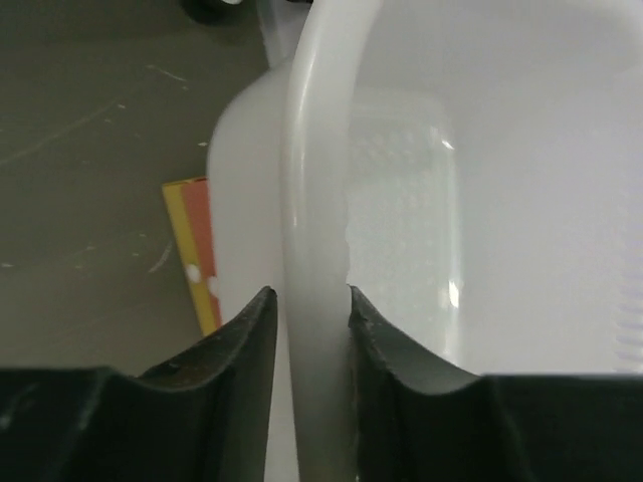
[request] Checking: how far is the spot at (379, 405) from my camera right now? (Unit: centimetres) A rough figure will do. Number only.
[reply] 7
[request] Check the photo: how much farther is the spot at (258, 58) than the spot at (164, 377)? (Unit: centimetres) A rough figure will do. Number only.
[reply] 41
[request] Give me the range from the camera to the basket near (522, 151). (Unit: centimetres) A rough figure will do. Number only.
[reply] 31
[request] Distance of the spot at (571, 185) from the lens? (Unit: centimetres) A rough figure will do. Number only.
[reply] 31
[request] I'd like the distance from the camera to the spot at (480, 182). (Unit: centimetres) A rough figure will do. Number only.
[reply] 33
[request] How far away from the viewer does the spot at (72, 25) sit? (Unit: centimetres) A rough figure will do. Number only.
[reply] 35
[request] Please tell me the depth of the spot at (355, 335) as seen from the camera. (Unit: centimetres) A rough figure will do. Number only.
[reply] 11
